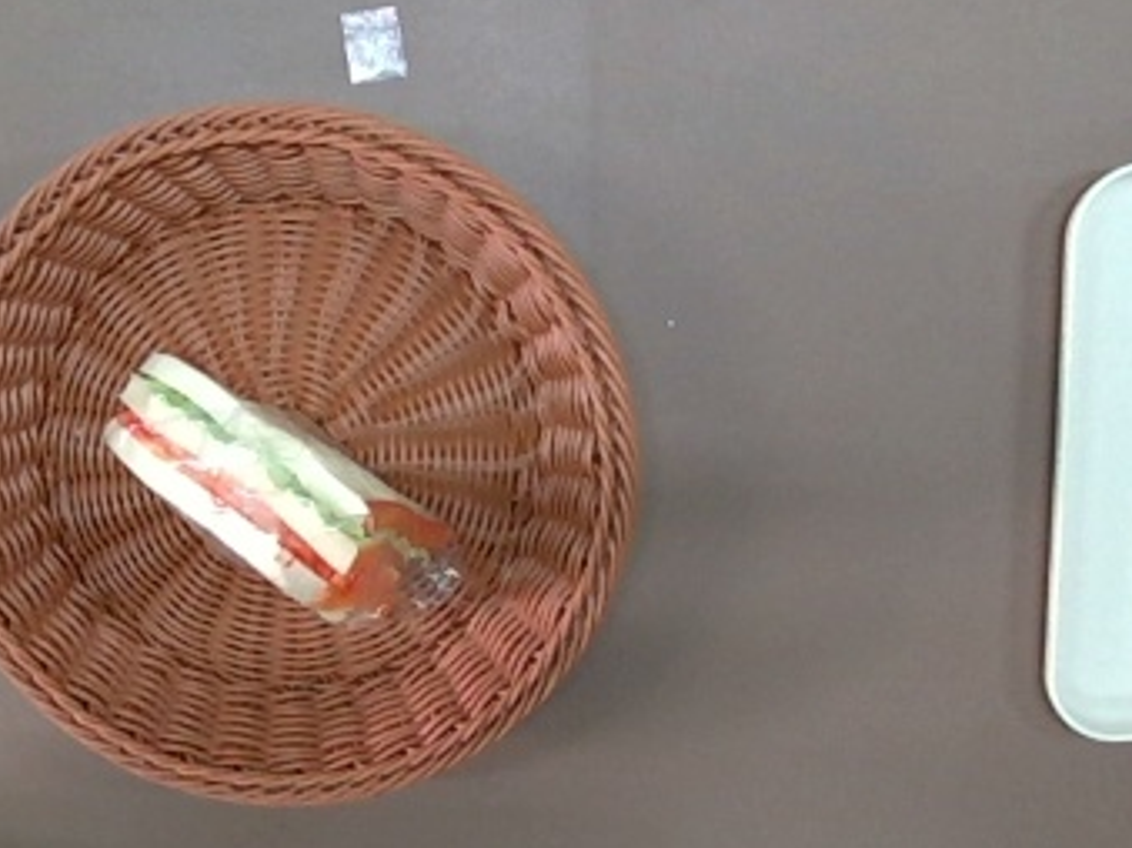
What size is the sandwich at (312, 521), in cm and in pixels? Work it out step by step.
Actual size ≈ 15.9 cm
Edges: (124, 387), (426, 603)
Apparent size = √((426 - 124)² + (603 - 387)²) = 371 px
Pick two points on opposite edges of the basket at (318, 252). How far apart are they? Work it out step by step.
Actual size ≈ 28.9 cm
Edges: (277, 105), (277, 802)
Apparent size = 802 - 105 = 697 px
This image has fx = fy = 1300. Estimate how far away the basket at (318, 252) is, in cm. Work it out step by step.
Distance from the camera = focal length × actual size / apparent size = 1300 × 28.9 / 697 = 53.9 cm
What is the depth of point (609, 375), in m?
0.520
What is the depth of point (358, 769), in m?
0.553
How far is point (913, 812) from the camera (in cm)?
61.7
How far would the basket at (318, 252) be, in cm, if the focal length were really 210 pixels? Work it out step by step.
Distance from the camera = focal length × actual size / apparent size = 210 × 28.9 / 697 = 8.7 cm
